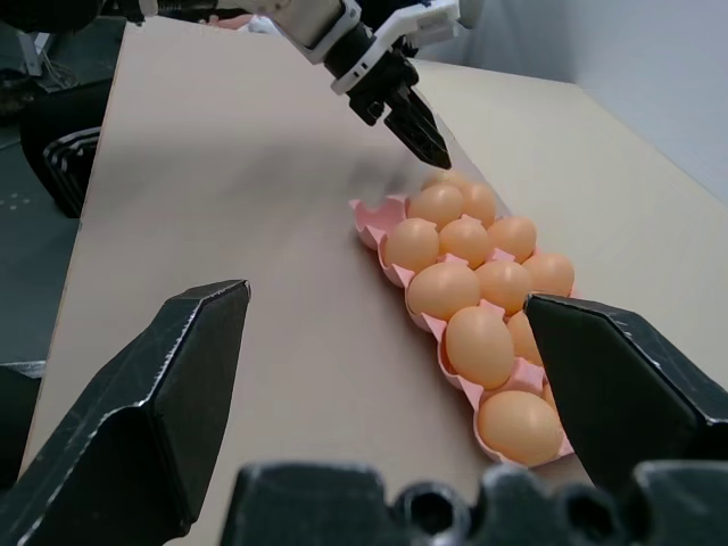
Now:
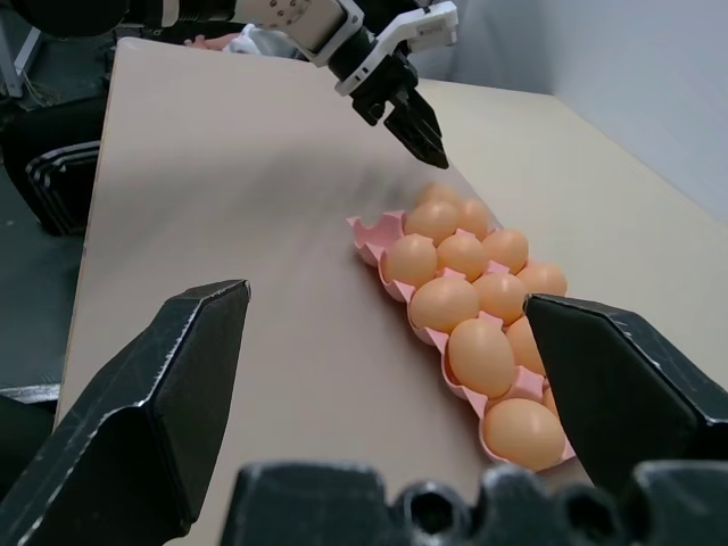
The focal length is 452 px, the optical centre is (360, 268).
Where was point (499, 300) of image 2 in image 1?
[502, 289]
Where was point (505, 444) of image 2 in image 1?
[500, 437]
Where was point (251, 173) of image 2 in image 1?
[254, 153]
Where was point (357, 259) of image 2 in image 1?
[357, 242]
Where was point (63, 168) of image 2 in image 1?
[80, 152]
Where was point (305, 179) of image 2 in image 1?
[309, 160]
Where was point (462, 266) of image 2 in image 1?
[465, 253]
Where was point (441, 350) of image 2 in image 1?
[438, 338]
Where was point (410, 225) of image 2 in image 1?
[413, 209]
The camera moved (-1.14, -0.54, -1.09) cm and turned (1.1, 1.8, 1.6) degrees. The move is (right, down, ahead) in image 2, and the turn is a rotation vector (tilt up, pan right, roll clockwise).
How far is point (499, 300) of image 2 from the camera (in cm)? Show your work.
Match in image 1: (502, 289)
Lens distortion: small
With the camera's turn undone = (502, 289) rotated by (-1.1, -1.8, -1.6) degrees = (487, 294)
Parallax in x = 487 - 499 = -12 px
Pixels from centre = 487 - 360 = 127 px
Depth = (focal length * move right - pixels from centre * move ahead) / parallax = (452 * (-1.14) - 127 * (-1.09)) / (-12) = (-515.28 - (-138.43)) / (-12) = -376.85 / (-12) = 31.4 cm
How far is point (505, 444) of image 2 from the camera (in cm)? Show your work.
Match in image 1: (500, 437)
Lens distortion: small
With the camera's turn undone = (500, 437) rotated by (-1.1, -1.8, -1.6) degrees = (490, 442)
Parallax in x = 490 - 505 = -15 px
Pixels from centre = 490 - 360 = 130 px
Depth = (focal length * move right - pixels from centre * move ahead) / parallax = (452 * (-1.14) - 130 * (-1.09)) / (-15) = (-515.28 - (-141.7)) / (-15) = -373.58 / (-15) = 24.9 cm
